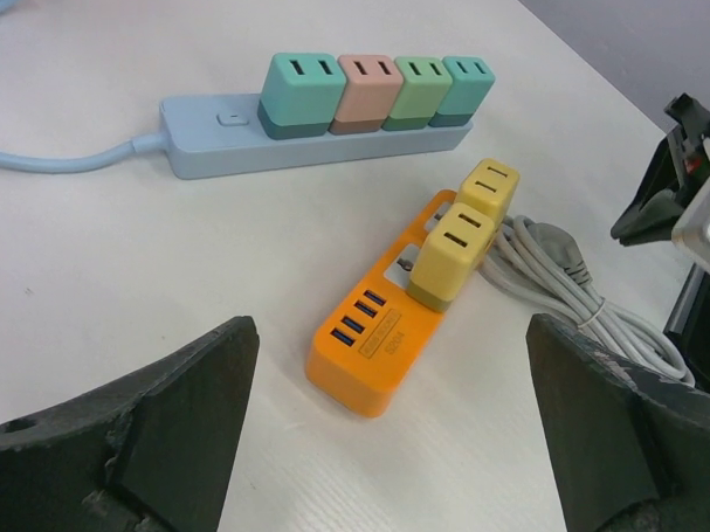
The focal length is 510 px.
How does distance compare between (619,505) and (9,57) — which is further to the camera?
(9,57)

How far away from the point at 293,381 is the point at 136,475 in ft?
0.607

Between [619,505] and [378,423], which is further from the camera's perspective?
[378,423]

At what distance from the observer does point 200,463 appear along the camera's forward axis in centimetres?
10.9

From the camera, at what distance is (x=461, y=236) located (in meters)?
0.250

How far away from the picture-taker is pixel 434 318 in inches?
10.66

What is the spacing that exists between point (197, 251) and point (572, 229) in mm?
304

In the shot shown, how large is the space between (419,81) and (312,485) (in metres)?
0.245

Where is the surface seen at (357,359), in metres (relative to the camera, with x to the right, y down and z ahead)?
(0.002, 0.045, 0.248)

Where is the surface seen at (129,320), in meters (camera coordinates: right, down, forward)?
(-0.109, 0.027, 0.255)

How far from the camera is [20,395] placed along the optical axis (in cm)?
22.4

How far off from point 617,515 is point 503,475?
21.0 centimetres

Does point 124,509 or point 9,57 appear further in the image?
point 9,57

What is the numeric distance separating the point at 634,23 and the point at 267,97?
55.9 cm

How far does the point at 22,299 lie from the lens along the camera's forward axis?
0.245m

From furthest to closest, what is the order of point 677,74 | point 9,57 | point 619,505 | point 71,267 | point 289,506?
1. point 677,74
2. point 9,57
3. point 71,267
4. point 289,506
5. point 619,505

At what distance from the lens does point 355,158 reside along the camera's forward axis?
0.363 m

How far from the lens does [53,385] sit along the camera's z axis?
0.756ft

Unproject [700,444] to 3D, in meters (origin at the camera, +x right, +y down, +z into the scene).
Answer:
(0.045, 0.023, 0.061)

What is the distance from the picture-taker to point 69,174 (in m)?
0.285

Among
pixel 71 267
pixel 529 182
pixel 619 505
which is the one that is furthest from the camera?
pixel 529 182

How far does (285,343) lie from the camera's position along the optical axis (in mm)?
277

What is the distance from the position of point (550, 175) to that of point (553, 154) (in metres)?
0.034
